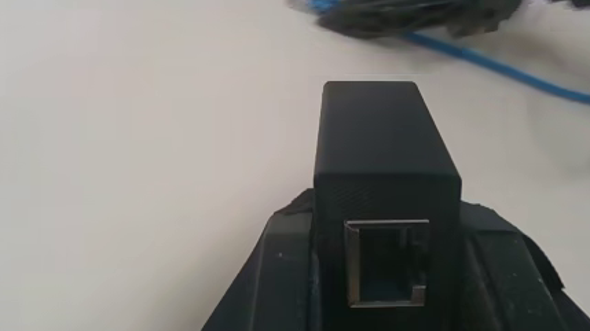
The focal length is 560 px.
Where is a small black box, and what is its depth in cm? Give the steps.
Position in the image: (385, 234)
Endpoints: (320, 279), (455, 277)
Span in pixels = √((455 − 320)² + (279 − 277)²) = 135 px
Actual span ≈ 1.8 cm
Depth = focal length × actual span ÷ span in pixels = 560 × 1.8 ÷ 135 = 7.5 cm
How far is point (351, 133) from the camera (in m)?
0.086
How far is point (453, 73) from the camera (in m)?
0.304
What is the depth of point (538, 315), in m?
0.064
